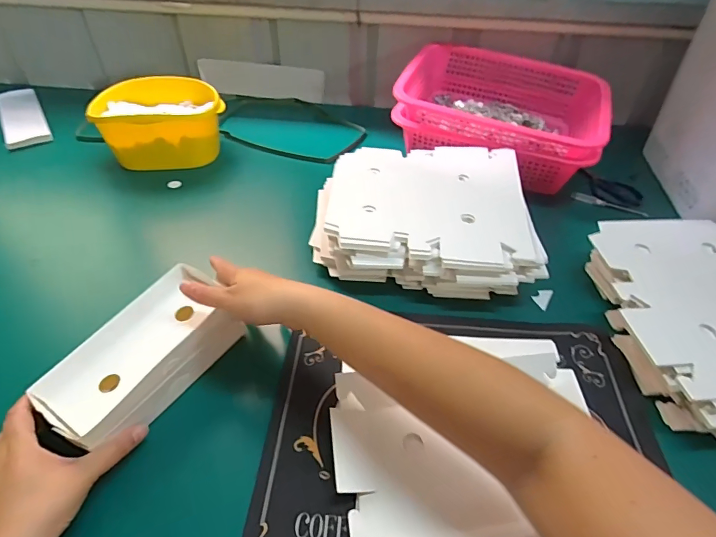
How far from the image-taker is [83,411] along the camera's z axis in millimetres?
386

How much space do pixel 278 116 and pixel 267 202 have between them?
7.55 inches

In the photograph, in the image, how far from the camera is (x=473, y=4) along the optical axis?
797 millimetres

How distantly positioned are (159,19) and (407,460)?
3.253 ft

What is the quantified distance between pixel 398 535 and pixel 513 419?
0.15 meters

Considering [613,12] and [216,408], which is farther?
[613,12]

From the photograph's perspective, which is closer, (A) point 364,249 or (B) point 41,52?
(A) point 364,249

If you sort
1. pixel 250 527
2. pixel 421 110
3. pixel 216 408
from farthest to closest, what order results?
pixel 421 110
pixel 216 408
pixel 250 527

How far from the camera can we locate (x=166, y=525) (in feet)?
1.23

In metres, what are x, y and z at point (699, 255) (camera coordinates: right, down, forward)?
(0.464, -0.018, 0.566)

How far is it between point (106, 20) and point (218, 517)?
1017mm

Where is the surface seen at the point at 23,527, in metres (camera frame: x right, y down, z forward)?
(-0.248, 0.192, 0.309)

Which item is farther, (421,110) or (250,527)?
(421,110)

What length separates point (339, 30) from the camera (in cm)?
85.1

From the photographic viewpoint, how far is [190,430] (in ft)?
1.45

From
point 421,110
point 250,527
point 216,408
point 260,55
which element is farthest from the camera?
point 260,55

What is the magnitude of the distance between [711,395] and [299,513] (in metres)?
0.67

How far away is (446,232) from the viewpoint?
0.54 meters

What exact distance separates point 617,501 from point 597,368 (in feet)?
0.91

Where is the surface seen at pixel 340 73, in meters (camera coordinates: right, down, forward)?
(-0.038, -0.429, 0.919)

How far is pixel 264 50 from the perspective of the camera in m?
0.90

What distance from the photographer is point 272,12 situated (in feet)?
2.71

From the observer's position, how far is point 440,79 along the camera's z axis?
86.5 cm
